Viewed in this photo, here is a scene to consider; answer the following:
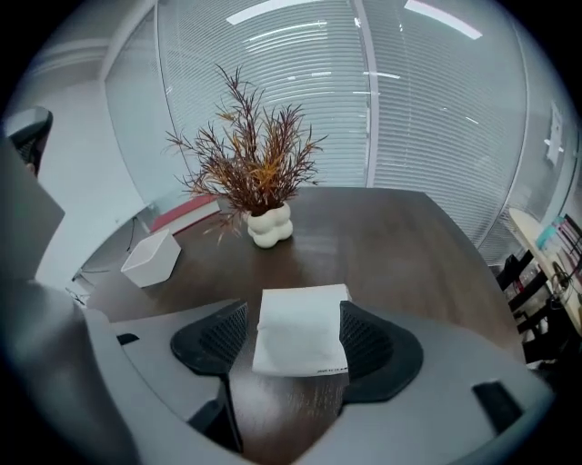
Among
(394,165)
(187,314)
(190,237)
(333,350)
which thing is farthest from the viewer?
(394,165)

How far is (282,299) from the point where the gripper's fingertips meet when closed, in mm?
97

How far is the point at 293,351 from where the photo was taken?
13.2 centimetres

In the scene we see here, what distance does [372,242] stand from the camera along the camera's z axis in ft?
0.844

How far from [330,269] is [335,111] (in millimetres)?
594

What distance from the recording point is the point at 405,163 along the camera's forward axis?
0.491 meters

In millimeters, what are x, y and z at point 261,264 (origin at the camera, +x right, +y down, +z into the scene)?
(-59, 61, 254)

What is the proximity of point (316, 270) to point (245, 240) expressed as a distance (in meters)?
0.187

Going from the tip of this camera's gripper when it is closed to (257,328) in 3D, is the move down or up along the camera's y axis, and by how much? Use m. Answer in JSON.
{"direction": "down", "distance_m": 0.077}

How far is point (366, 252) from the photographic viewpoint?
0.240 metres

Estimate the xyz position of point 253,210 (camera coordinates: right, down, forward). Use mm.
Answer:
(-70, -39, 236)

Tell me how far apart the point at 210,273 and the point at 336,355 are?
10.10 inches

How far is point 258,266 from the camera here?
9.86 inches

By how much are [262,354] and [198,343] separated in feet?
0.447

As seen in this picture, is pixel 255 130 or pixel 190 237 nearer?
pixel 190 237

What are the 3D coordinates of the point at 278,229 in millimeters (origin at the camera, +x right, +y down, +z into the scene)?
(-28, -6, 273)

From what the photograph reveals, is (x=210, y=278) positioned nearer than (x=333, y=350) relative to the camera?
No

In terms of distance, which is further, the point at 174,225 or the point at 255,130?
the point at 255,130

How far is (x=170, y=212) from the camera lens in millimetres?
462

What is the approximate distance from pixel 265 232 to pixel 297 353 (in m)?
0.199

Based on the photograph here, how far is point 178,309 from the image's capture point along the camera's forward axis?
0.614ft

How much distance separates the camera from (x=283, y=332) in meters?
0.152

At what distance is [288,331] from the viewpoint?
152 millimetres

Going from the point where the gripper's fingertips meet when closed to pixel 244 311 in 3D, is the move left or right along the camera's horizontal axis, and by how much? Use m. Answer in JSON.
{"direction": "left", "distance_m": 0.028}

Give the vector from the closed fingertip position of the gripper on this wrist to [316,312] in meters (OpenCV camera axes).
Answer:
(0.038, 0.055, 0.061)

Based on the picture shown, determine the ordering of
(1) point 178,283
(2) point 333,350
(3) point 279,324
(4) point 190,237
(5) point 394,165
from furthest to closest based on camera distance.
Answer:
(5) point 394,165 → (4) point 190,237 → (1) point 178,283 → (3) point 279,324 → (2) point 333,350

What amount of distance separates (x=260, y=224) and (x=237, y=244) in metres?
0.106
